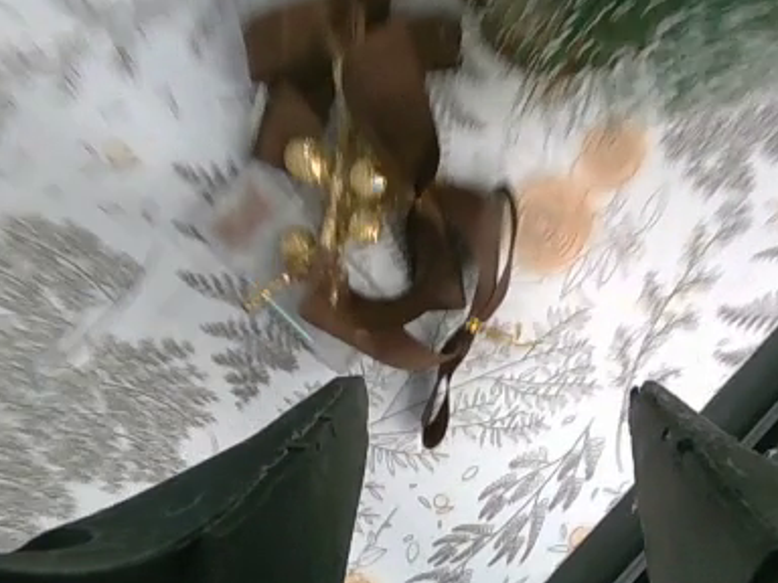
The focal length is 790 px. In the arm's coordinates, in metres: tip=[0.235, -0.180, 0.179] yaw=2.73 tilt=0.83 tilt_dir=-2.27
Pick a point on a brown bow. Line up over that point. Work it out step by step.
Brown bow: at (296, 41)
Going straight down, the gripper lands at: (382, 319)
Gap right in the image ≈ -0.030 m
Gap up in the image ≈ 0.091 m
Image right, in the arm's axes = (cos(yaw), sin(yaw)) = (cos(2.73), sin(2.73)) = (-0.916, 0.400)
Image up, in the arm's axes = (-sin(yaw), cos(yaw)) = (-0.400, -0.916)
Move = gap right × image right + gap up × image up = -0.030 × (-0.916, 0.400) + 0.091 × (-0.400, -0.916) = (-0.009, -0.095) m
New position = tip + move = (0.235, -0.180) + (-0.009, -0.095) = (0.226, -0.275) m
Distance to move = √((-0.009)² + (-0.095)²) = 0.095 m
Lined up before the move (within 0.02 m)? 0.095 ≥ 0.02, so no
